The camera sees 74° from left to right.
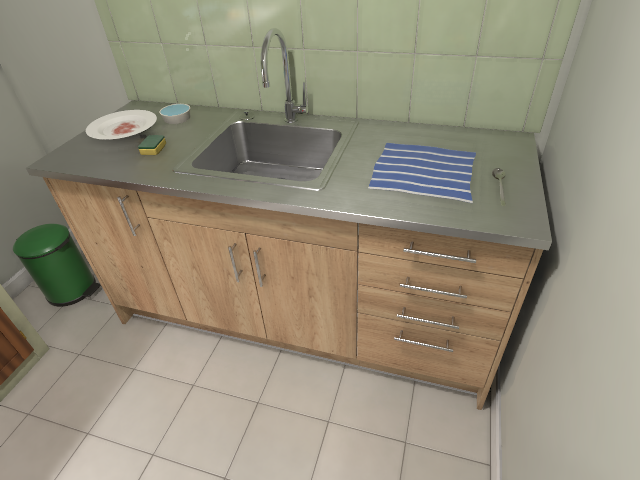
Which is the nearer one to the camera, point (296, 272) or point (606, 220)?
point (606, 220)

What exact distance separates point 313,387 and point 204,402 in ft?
1.499

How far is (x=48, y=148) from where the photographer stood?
7.629 feet

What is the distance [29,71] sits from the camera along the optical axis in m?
2.023

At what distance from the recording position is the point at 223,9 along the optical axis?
1564mm

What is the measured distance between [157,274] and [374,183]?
3.268ft

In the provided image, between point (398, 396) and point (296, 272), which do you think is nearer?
point (296, 272)

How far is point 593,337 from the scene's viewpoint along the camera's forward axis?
2.801 ft

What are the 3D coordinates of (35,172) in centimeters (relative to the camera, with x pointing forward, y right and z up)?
(149.9, -100.4, 23.8)

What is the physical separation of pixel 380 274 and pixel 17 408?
1.638 metres

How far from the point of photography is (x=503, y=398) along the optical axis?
156.5 centimetres

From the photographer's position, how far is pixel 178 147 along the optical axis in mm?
1565

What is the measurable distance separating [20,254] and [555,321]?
2.214 meters

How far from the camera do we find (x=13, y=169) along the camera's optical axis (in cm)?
218.9

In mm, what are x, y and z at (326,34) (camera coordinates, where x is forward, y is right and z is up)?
(1513, 23, 731)

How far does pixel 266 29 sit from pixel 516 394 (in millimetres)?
1539

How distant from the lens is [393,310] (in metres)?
1.466

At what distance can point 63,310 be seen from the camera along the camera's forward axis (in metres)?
2.202

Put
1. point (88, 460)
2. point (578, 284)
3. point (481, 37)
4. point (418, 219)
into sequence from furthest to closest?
point (88, 460) > point (481, 37) > point (418, 219) > point (578, 284)

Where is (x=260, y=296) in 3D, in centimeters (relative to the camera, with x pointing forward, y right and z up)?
(163.8, -22.9, -21.8)

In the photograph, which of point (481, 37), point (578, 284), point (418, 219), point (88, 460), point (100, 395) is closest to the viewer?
point (578, 284)

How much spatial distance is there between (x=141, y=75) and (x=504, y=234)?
161.9cm

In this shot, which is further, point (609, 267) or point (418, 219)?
point (418, 219)
